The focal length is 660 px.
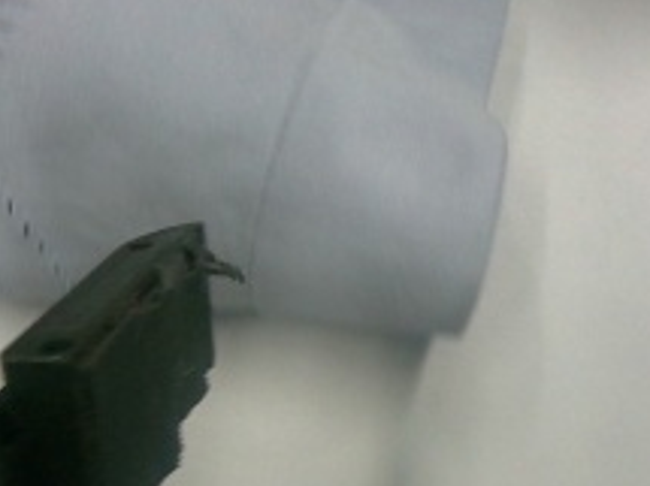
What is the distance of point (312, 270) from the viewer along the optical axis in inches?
6.74

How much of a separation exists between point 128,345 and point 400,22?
20.1cm

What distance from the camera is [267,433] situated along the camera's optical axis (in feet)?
0.612

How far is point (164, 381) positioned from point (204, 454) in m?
0.108

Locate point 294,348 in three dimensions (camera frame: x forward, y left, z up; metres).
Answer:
(0.197, 0.008, -0.031)

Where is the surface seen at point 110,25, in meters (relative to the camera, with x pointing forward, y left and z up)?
(0.169, 0.053, 0.054)

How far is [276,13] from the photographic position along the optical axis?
0.174 m

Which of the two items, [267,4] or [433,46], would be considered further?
[433,46]

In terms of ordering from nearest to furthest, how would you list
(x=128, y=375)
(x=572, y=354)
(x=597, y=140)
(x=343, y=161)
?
(x=128, y=375), (x=343, y=161), (x=572, y=354), (x=597, y=140)

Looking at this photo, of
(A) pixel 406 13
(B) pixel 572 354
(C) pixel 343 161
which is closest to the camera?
(C) pixel 343 161

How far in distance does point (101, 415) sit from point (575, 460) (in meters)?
0.151

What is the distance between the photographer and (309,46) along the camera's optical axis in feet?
0.560

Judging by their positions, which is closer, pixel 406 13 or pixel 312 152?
pixel 312 152

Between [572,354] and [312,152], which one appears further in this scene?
[572,354]

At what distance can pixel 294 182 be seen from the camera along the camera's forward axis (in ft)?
0.539

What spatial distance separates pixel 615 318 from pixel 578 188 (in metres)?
0.047

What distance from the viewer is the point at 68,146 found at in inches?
6.80

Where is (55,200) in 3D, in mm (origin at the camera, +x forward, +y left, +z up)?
(178, 69, 11)

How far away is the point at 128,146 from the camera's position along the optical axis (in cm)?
16.9

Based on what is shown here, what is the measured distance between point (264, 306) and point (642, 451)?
116 millimetres

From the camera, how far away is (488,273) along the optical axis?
0.675ft

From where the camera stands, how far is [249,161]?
165 mm
